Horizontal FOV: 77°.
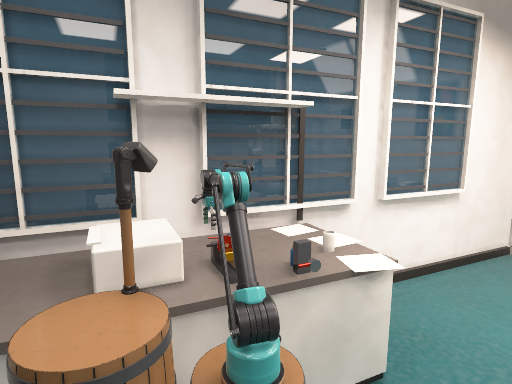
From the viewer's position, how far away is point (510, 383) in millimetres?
1979

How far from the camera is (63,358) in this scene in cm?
67.6

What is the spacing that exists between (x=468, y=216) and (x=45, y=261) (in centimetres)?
430.0

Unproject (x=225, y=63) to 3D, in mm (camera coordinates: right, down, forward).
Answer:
(-221, -931, 2316)

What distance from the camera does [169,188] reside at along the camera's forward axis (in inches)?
91.43

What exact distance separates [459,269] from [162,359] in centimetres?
399.3

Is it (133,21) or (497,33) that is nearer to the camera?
(133,21)

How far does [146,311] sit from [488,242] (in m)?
4.65

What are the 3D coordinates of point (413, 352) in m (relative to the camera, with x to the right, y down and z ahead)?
(1.118, 1.139, 2.268)

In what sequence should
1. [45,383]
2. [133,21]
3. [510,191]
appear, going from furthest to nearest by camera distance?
[510,191], [133,21], [45,383]

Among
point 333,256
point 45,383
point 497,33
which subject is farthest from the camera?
point 497,33

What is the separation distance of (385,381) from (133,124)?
2.29 m

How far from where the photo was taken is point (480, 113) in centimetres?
368.9

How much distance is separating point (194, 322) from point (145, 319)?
2.095ft

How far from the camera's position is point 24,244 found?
6.549ft

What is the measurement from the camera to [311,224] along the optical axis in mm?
2903

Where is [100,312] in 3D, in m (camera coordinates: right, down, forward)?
(-0.418, 0.324, 0.859)

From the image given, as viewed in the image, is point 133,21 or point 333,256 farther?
point 133,21

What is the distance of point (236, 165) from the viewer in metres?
1.32

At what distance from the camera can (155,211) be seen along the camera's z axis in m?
2.30

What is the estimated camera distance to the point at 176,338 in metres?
1.39

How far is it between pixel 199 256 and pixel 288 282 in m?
0.62

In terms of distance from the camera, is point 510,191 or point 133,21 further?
point 510,191
